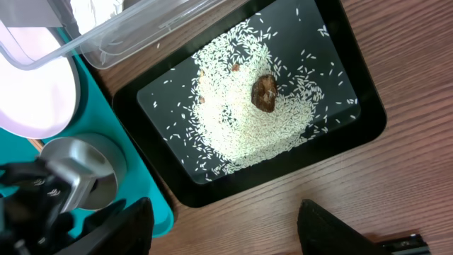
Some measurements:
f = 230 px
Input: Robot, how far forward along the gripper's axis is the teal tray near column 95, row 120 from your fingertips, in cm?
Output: 23.9 cm
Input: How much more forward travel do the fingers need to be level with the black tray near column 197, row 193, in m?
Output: 0.195 m
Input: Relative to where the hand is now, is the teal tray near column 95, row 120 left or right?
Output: left
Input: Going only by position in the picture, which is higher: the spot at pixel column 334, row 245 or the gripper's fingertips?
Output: the gripper's fingertips
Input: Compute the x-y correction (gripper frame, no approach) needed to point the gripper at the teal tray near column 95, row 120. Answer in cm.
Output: 19.3 cm left, 6.1 cm down
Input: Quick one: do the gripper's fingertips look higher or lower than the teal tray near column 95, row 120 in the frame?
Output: lower
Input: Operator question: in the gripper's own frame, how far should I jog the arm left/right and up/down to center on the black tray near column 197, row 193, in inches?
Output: 1.6 in left, 6.3 in down
